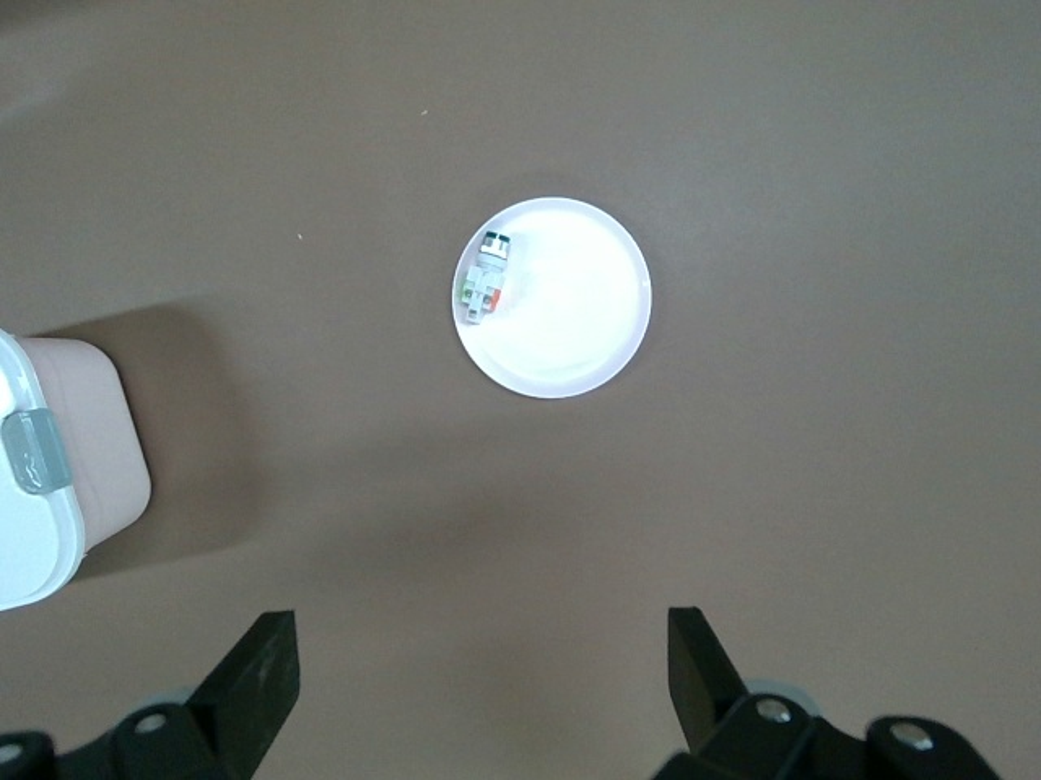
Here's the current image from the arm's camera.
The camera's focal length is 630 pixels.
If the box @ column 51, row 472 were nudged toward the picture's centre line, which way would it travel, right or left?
right
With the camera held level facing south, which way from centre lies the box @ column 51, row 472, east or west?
east
